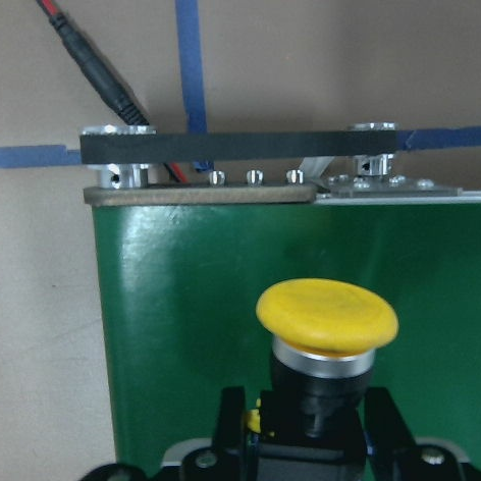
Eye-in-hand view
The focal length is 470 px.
**Question:** Depth estimate for the yellow-capped button, please.
(a) 23.3 centimetres
(b) 7.2 centimetres
(c) 12.9 centimetres
**Answer:** (c) 12.9 centimetres

**Question:** Tell me the sideways offset of the yellow-capped button relative to the end effector. Report lengths in centimeters.
**Answer:** Right by 0.6 centimetres.

